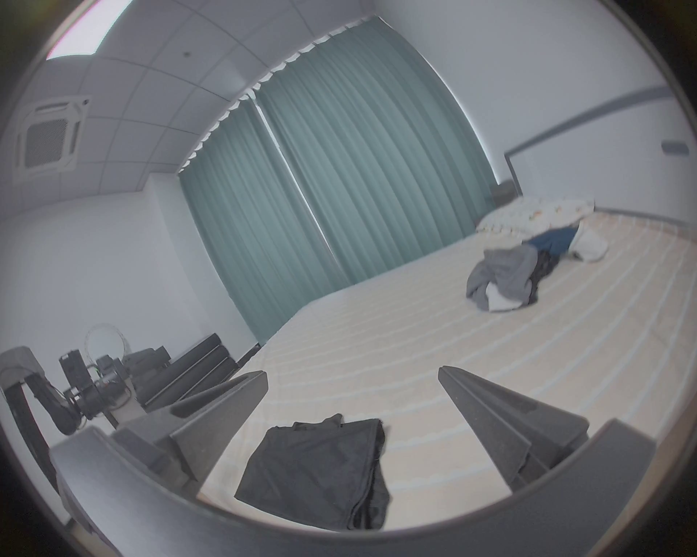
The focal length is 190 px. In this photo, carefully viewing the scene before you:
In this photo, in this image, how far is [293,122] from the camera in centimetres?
150.6

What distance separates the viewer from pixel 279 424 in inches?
16.38

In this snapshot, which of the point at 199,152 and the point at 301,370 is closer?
the point at 301,370

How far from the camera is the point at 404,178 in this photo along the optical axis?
1.492 meters

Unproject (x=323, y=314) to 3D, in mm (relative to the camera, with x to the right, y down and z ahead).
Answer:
(-152, 227, 1181)

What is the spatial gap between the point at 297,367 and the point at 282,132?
82.17 inches

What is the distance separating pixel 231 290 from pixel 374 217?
208.0 cm

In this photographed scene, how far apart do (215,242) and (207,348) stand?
1.354 m

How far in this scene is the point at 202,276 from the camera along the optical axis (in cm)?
204.0

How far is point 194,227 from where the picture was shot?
6.937ft

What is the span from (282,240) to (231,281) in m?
1.031

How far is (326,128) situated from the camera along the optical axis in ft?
4.840

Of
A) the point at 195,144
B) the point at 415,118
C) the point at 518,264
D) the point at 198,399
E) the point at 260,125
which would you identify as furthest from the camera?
the point at 195,144

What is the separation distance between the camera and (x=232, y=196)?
6.262 feet

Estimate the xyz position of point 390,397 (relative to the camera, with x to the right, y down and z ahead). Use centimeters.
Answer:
(9.6, 26.9, 37.9)

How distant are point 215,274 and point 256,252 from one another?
79.2cm

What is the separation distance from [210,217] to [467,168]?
9.704 feet

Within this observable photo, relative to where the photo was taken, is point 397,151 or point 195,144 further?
point 195,144

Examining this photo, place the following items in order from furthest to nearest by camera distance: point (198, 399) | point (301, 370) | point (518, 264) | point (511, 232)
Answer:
1. point (511, 232)
2. point (301, 370)
3. point (518, 264)
4. point (198, 399)

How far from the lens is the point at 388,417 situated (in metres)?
0.328

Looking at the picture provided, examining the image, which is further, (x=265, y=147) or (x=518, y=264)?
(x=265, y=147)

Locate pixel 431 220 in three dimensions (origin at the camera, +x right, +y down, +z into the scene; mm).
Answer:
(741, -523, 1556)

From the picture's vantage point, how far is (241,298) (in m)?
2.311
